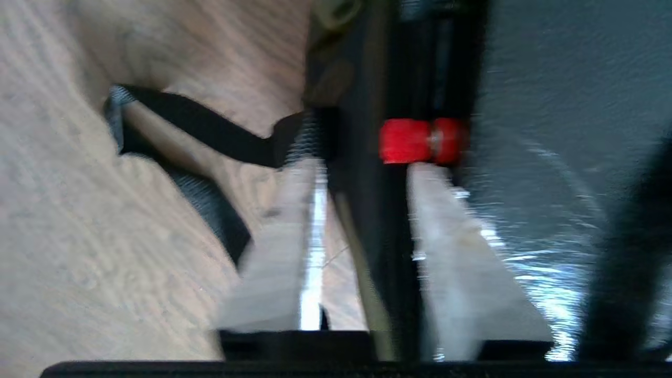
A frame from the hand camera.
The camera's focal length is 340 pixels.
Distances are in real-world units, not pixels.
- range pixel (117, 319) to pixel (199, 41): 0.33 m
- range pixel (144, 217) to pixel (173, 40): 0.17 m
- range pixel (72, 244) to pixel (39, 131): 0.12 m
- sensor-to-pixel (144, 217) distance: 0.32 m
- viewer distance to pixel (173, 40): 0.25 m
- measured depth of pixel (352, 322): 0.38 m
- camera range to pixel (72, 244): 0.34 m
